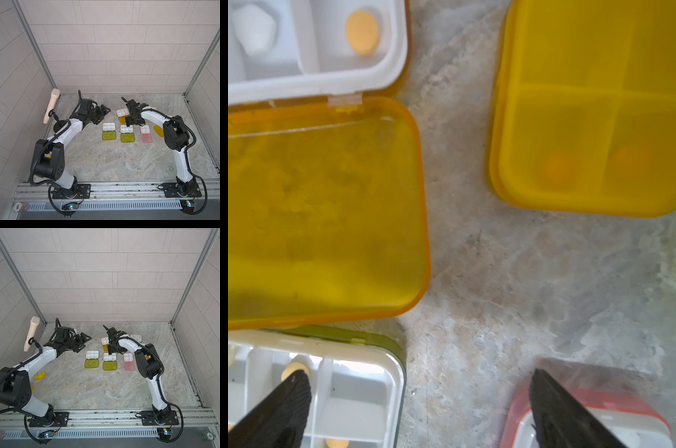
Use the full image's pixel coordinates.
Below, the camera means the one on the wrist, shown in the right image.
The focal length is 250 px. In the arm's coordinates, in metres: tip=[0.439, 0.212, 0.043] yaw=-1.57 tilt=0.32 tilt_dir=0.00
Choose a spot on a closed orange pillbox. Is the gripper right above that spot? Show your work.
Closed orange pillbox: at (611, 109)
Spot straight below the gripper: (416, 342)
Error right in the picture ≈ 0.068 m
Error up in the picture ≈ 0.093 m
Picture right, in the arm's axes = (cos(yaw), sin(yaw)) = (cos(-1.57), sin(-1.57)) = (0.001, -1.000)
Picture up, in the arm's axes = (-sin(yaw), cos(yaw)) = (1.000, 0.001)
Move = error right · picture right + error up · picture up = 0.068 · (0.001, -1.000) + 0.093 · (1.000, 0.001) = (0.093, -0.068) m
Goal = tip + move = (0.439, 0.212) + (0.093, -0.068) = (0.532, 0.144) m
Length of the move = √(0.093² + (-0.068)²) = 0.115 m
Lined up (within 0.02 m)? 0.115 ≥ 0.02, so no
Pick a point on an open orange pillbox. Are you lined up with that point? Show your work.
Open orange pillbox: at (285, 217)
Spot straight below the gripper: (416, 342)
Error right in the picture ≈ -0.055 m
Error up in the picture ≈ 0.056 m
Picture right, in the arm's axes = (cos(yaw), sin(yaw)) = (cos(-1.57), sin(-1.57)) = (0.001, -1.000)
Picture up, in the arm's axes = (-sin(yaw), cos(yaw)) = (1.000, 0.001)
Move = error right · picture right + error up · picture up = -0.055 · (0.001, -1.000) + 0.056 · (1.000, 0.001) = (0.056, 0.055) m
Goal = tip + move = (0.439, 0.212) + (0.056, 0.055) = (0.495, 0.267) m
Length of the move = √(0.056² + 0.055²) = 0.078 m
Lined up (within 0.02 m)? 0.078 ≥ 0.02, so no
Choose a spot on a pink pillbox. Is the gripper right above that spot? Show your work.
Pink pillbox: at (611, 405)
Spot straight below the gripper: (416, 342)
Error right in the picture ≈ 0.092 m
Error up in the picture ≈ -0.025 m
Picture right, in the arm's axes = (cos(yaw), sin(yaw)) = (cos(-1.57), sin(-1.57)) = (0.001, -1.000)
Picture up, in the arm's axes = (-sin(yaw), cos(yaw)) = (1.000, 0.001)
Move = error right · picture right + error up · picture up = 0.092 · (0.001, -1.000) + (-0.025) · (1.000, 0.001) = (-0.025, -0.092) m
Goal = tip + move = (0.439, 0.212) + (-0.025, -0.092) = (0.414, 0.120) m
Length of the move = √((-0.025)² + (-0.092)²) = 0.095 m
Lined up (within 0.02 m)? 0.095 ≥ 0.02, so no
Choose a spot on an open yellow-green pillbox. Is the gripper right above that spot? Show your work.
Open yellow-green pillbox: at (359, 388)
Spot straight below the gripper: (416, 342)
Error right in the picture ≈ -0.028 m
Error up in the picture ≈ -0.022 m
Picture right, in the arm's axes = (cos(yaw), sin(yaw)) = (cos(-1.57), sin(-1.57)) = (0.001, -1.000)
Picture up, in the arm's axes = (-sin(yaw), cos(yaw)) = (1.000, 0.001)
Move = error right · picture right + error up · picture up = -0.028 · (0.001, -1.000) + (-0.022) · (1.000, 0.001) = (-0.022, 0.028) m
Goal = tip + move = (0.439, 0.212) + (-0.022, 0.028) = (0.417, 0.240) m
Length of the move = √((-0.022)² + 0.028²) = 0.036 m
Lined up (within 0.02 m)? 0.036 ≥ 0.02, so no
